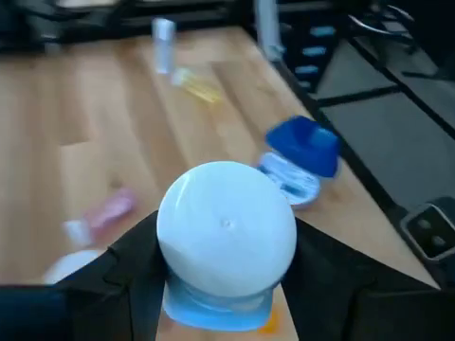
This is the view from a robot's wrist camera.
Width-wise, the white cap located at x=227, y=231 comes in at 3.9 centimeters.
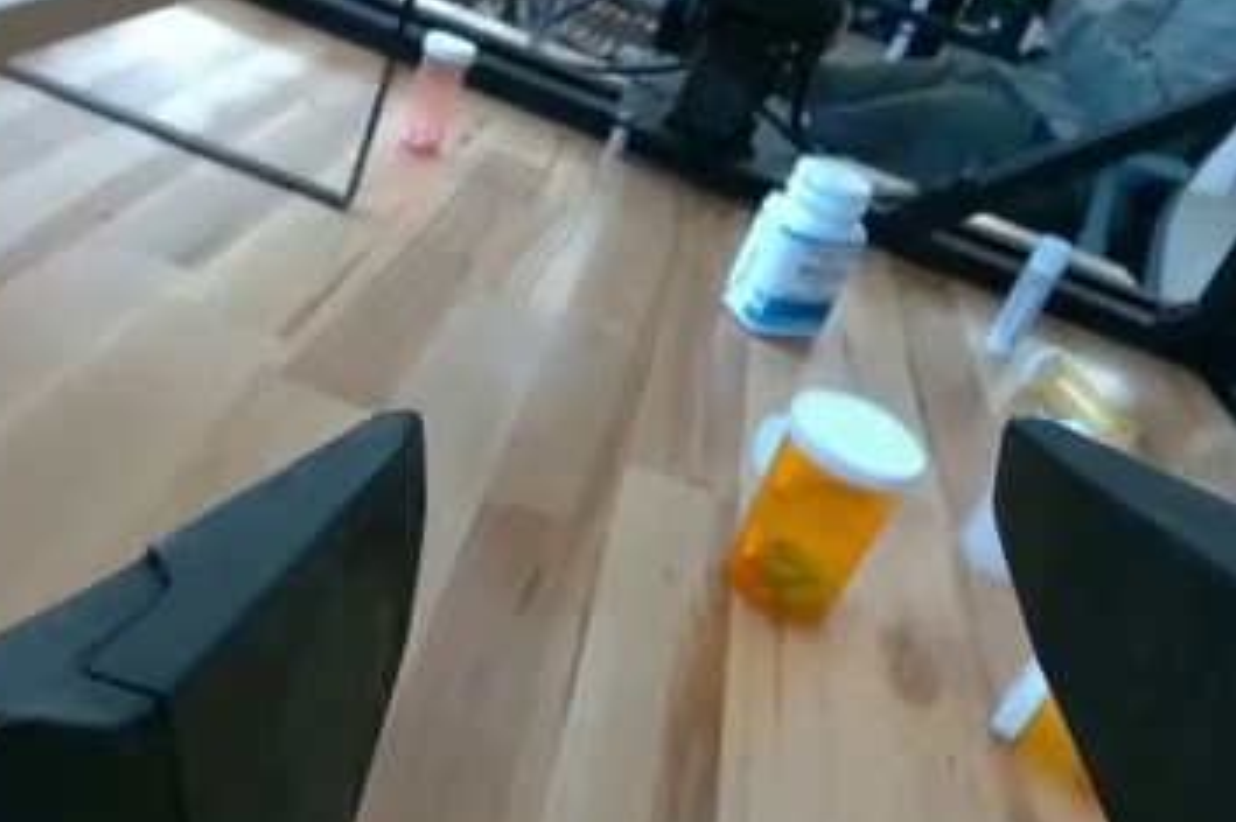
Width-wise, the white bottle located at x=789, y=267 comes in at 5.3 centimeters.
